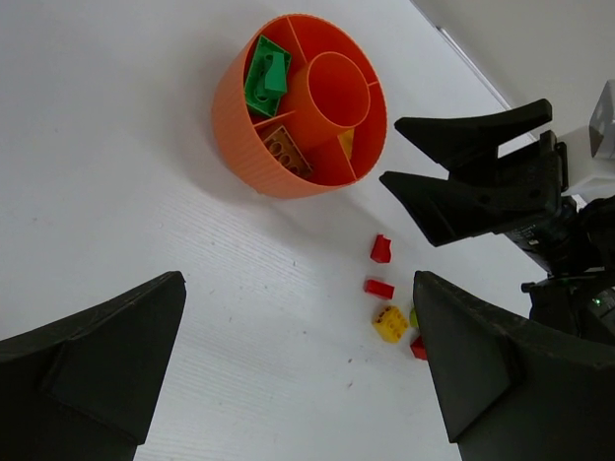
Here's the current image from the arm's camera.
**Question:** How far off is the green brick at (266, 76) from whoever took this picture in centimetres? Number only.
**Answer:** 29.3

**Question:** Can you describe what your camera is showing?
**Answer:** An orange container with inner dividers holds some toy bricks on a white table, with more small colourful pieces lying nearby, another black gripper at the right, and my own black fingers at the bottom corners.

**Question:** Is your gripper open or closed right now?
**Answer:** My gripper is open.

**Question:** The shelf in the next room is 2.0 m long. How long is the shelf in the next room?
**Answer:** 2.0 m

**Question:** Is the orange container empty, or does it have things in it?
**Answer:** It has things in it.

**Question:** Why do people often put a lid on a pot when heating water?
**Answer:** A lid keeps the heat in, so the water boils faster.

